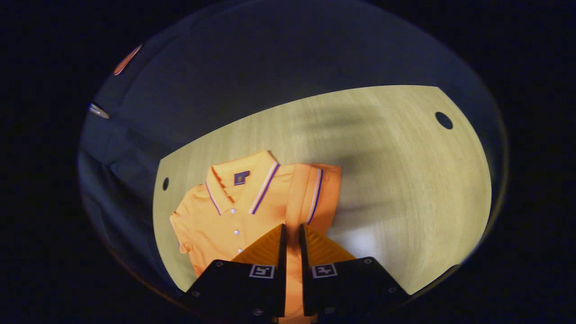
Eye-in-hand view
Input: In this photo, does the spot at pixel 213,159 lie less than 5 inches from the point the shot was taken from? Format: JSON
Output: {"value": false}
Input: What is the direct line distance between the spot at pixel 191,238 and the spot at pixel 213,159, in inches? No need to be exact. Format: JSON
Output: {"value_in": 9}
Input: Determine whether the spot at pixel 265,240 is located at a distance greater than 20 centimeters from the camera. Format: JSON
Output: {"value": false}
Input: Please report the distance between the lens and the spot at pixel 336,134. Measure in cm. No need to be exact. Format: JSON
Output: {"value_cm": 24}
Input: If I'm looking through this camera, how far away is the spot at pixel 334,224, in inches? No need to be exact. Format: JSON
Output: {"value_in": 7}
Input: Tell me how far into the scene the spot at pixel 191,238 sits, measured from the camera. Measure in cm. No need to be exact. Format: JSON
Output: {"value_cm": 25}
